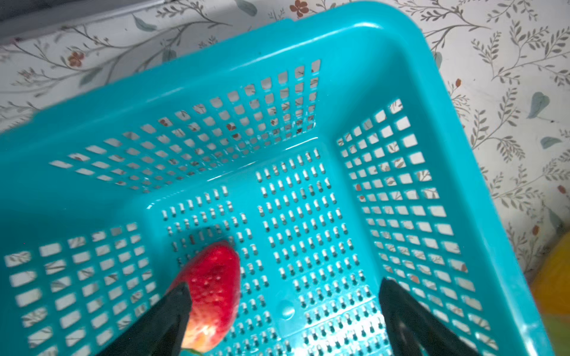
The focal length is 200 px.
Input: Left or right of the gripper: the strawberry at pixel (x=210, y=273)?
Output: Left
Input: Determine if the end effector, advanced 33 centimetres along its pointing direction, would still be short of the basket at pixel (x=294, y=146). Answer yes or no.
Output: No
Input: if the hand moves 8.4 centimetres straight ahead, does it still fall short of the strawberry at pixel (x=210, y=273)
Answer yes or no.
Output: No
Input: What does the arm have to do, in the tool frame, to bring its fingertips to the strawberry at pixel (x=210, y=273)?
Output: Left: 5.9 centimetres, down: 5.1 centimetres, forward: 5.2 centimetres
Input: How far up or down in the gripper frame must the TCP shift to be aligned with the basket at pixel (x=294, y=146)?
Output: Up: 2.4 centimetres
